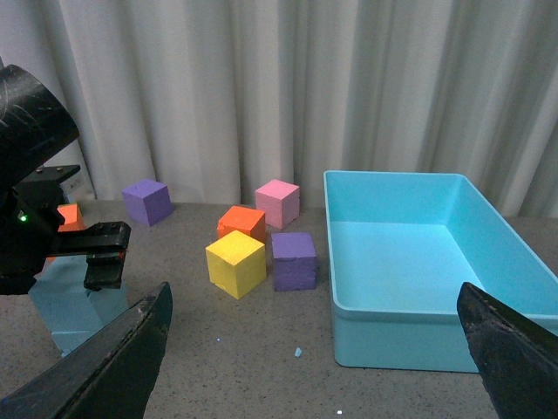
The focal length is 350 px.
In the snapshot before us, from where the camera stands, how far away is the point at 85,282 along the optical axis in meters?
0.304

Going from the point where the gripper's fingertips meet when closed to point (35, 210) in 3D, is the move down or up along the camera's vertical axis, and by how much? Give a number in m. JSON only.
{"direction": "up", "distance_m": 0.025}

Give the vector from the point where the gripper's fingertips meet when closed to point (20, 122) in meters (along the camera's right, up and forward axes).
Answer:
(-0.159, 0.076, 0.101)

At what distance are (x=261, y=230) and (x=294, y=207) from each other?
0.388ft

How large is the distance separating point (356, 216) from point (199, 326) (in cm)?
34.9

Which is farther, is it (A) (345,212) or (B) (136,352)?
(A) (345,212)

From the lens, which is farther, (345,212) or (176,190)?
(176,190)

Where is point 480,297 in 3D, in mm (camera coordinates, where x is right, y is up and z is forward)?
(53, -22, 91)

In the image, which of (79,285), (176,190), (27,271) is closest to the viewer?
(27,271)

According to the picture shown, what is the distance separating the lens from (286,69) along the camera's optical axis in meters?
0.582

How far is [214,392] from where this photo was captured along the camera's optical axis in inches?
14.20

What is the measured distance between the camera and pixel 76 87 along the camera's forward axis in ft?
2.042

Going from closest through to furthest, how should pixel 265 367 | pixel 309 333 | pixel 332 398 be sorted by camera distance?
1. pixel 332 398
2. pixel 265 367
3. pixel 309 333

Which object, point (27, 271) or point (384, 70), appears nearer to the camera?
point (27, 271)

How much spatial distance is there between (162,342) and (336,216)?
1.880 ft

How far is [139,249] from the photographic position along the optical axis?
0.582m

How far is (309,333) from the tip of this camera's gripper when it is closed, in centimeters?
34.9

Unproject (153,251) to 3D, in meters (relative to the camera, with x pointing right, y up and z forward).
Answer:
(-0.209, -0.063, 0.577)

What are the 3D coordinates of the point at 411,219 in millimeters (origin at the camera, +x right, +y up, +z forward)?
(242, -11, 638)

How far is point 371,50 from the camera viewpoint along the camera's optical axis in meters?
0.598

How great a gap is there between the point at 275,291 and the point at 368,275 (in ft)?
0.467

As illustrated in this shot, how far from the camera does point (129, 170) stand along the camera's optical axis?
0.681 m

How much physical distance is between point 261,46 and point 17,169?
1.504 feet

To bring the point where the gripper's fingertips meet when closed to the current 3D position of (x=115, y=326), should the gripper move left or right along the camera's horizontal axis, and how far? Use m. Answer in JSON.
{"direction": "left", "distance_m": 0.045}

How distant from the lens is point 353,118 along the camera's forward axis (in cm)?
63.6

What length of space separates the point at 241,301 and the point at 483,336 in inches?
16.08

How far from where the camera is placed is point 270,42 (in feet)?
1.833
